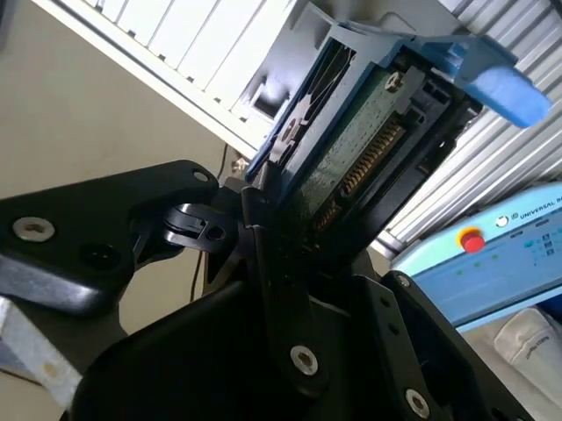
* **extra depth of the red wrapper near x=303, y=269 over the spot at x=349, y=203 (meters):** Not in this picture
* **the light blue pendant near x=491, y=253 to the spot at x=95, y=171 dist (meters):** 1.46
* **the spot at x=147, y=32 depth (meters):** 0.41
